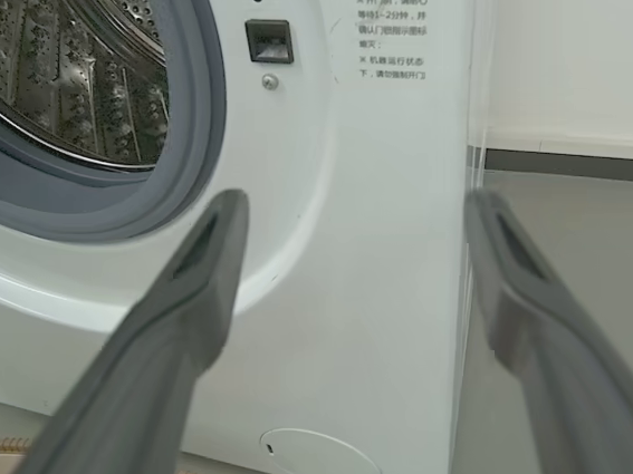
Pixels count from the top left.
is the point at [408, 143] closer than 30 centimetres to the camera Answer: yes
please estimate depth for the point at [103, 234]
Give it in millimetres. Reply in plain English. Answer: The point at [103, 234] lies at roughly 408 millimetres from the camera.
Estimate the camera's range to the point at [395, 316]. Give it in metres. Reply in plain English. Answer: The distance from the camera to the point at [395, 316] is 0.345 metres.
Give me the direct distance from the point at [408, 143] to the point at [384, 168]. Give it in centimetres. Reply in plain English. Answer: The vector from the point at [408, 143] to the point at [384, 168] has a length of 2.0 centimetres.
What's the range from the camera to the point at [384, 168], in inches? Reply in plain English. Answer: The distance from the camera to the point at [384, 168] is 10.6 inches.
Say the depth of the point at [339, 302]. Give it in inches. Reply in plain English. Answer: In camera coordinates, the point at [339, 302] has a depth of 13.8 inches.
